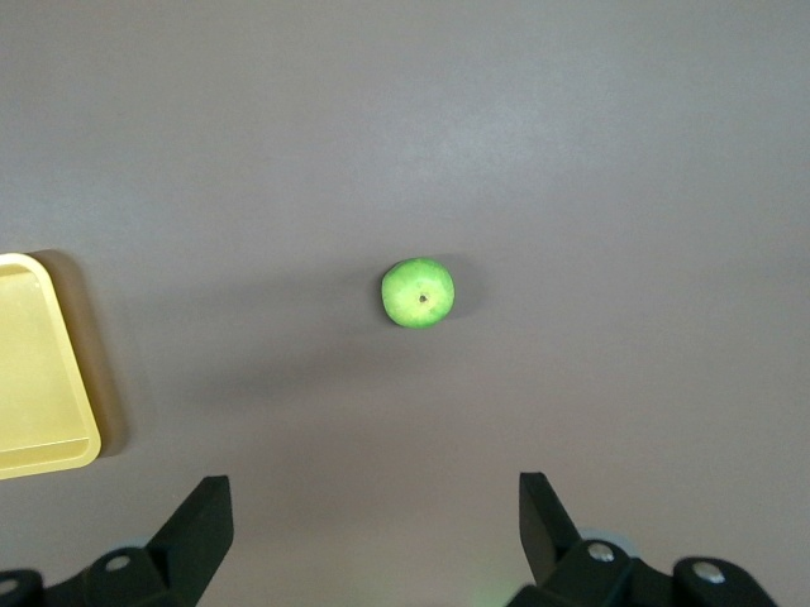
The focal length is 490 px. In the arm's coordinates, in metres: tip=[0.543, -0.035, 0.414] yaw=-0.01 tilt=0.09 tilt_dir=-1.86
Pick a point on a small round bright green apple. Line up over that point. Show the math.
Small round bright green apple: pixel (418, 287)
Going straight down, the gripper lands at: (402, 296)
Offset right in the picture: about 0.017 m
Offset up in the picture: about 0.009 m
Picture right, in the arm's axes = (cos(yaw), sin(yaw)) = (cos(-0.01), sin(-0.01)) = (1.000, -0.010)
Picture up, in the arm's axes = (-sin(yaw), cos(yaw)) = (0.010, 1.000)
Move = offset right * picture right + offset up * picture up = 0.017 * (1.000, -0.010) + 0.009 * (0.010, 1.000) = (0.017, 0.009) m
New position = tip + move = (0.543, -0.035) + (0.017, 0.009) = (0.560, -0.026) m
Distance to move = sqrt(0.017^2 + 0.009^2) = 0.019 m
Lined up already (within 0.02 m)? 0.019 < 0.02, so yes
